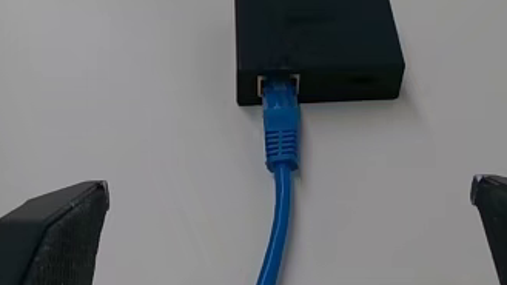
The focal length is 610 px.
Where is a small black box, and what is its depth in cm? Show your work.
Pixel: (316, 31)
Endpoints: (236, 43), (397, 36)
Size in the image = √((397 - 236)² + (43 - 36)²) = 161 px
Physical size ≈ 5.1 cm
Distance from the camera = focal length × physical size / size in the image = 610 × 5.1 / 161 = 19.3 cm
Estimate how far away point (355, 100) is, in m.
0.20
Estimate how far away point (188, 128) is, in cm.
20.1
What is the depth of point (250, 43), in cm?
19.4
